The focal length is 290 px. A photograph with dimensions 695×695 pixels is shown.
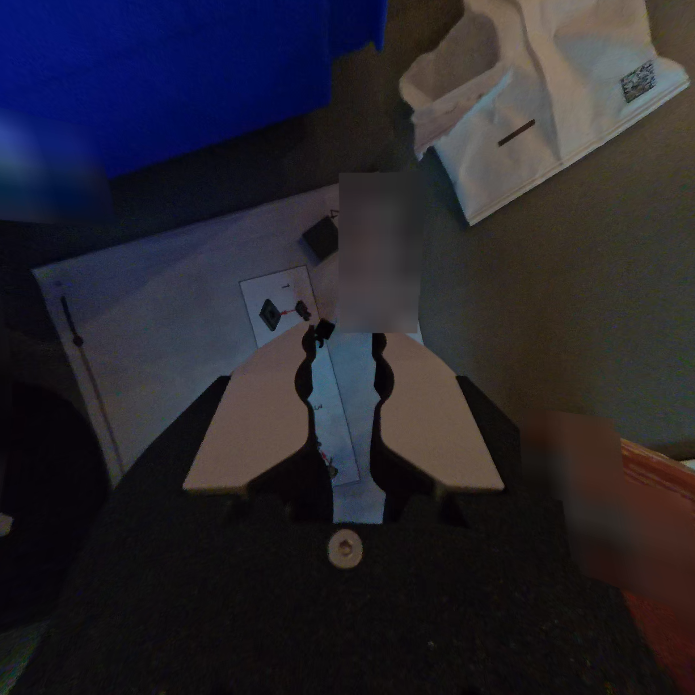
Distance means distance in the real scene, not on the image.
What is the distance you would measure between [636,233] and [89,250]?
0.27 m

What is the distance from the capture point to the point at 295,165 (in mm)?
141

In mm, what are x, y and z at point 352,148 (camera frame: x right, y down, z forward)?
(2, -96, 141)

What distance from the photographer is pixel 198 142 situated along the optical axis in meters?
0.13

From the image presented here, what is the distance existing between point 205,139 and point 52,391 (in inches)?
5.77

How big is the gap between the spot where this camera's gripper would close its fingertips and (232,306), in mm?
58

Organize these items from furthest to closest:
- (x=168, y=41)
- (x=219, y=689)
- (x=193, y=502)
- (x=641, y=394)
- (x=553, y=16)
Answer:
(x=641, y=394), (x=553, y=16), (x=168, y=41), (x=193, y=502), (x=219, y=689)

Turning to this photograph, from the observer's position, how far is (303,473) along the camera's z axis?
0.07 meters

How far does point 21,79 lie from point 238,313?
9.4cm

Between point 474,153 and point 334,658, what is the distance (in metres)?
0.17

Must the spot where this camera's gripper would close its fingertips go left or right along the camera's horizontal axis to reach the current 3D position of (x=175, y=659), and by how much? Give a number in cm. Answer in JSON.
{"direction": "left", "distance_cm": 2.2}

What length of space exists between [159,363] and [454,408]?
0.14 metres

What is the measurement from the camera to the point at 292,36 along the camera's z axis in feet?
0.30

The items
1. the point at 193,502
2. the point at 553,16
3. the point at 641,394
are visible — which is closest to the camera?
the point at 193,502

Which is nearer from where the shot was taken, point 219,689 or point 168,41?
point 219,689

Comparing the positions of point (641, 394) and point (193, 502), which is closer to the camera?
point (193, 502)

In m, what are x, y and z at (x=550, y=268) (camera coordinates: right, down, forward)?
(0.102, -0.040, 0.146)

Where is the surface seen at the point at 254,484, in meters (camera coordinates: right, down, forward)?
(-0.020, 0.030, 0.063)

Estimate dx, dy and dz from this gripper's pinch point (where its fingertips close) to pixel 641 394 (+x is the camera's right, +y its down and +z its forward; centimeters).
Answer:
(15.5, 3.5, 0.9)

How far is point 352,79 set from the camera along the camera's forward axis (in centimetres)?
13.8

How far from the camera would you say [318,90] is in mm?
119

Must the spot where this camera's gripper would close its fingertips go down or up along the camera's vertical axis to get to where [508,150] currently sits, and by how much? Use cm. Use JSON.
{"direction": "up", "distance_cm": 8.1}

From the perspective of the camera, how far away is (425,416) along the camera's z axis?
7.9cm

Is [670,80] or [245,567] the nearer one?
[245,567]

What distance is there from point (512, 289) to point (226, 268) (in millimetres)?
144

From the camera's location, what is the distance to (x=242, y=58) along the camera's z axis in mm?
94

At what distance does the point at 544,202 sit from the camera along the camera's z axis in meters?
0.14
